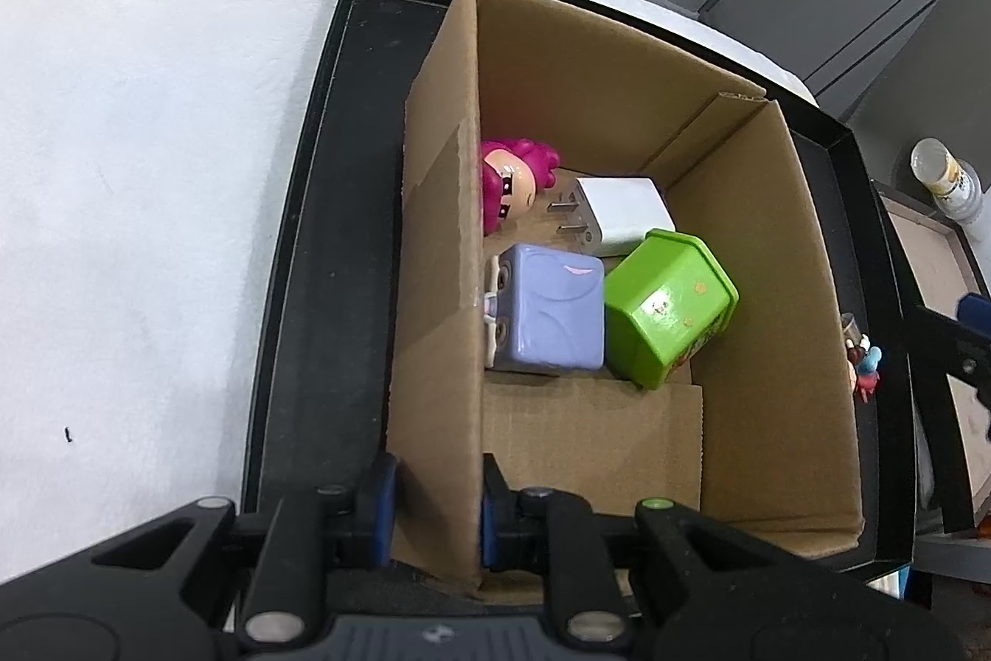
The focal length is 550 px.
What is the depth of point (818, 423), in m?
0.173
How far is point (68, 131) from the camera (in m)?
0.206
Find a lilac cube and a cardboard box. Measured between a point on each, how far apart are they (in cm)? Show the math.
Lilac cube: pixel (549, 316), depth ≈ 19.0 cm
Cardboard box: pixel (804, 316), depth ≈ 18.6 cm
Offset in the image plane ≈ 10.9 cm
Depth offset = 19.0 − 18.6 = 0.4 cm
Distance = √(offset in the image plane² + depth offset²) = √(10.9² + 0.4²) = 10.9 cm
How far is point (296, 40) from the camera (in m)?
0.256
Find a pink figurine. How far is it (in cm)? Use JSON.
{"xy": [509, 186], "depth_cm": 21.3}
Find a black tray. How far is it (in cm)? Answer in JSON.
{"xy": [325, 256], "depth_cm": 22.5}
